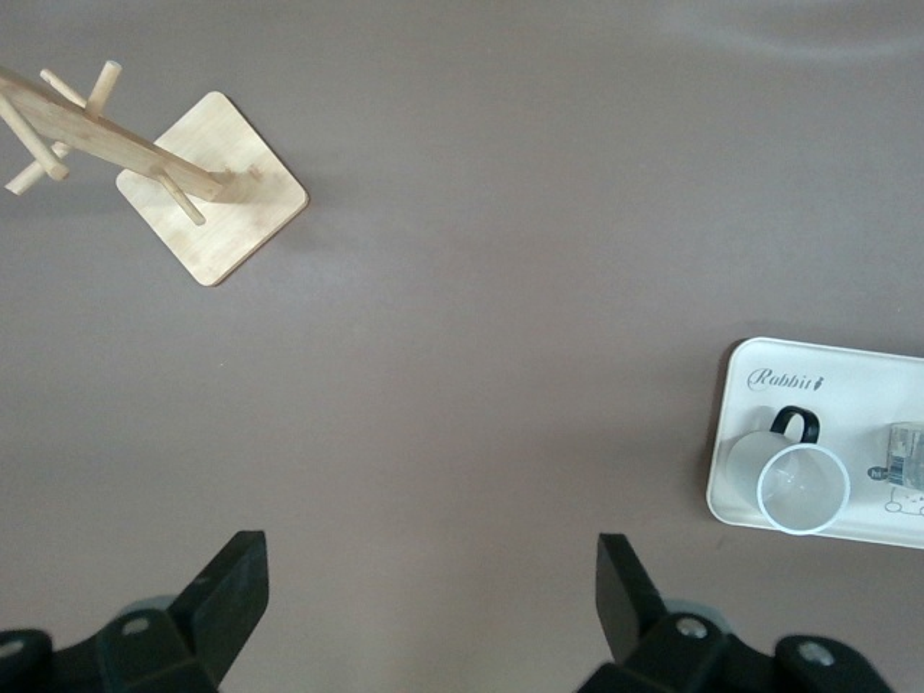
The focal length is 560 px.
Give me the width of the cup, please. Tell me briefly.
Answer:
9.6 cm, roughly.
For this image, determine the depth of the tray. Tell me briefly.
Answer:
Maybe 64.6 cm.
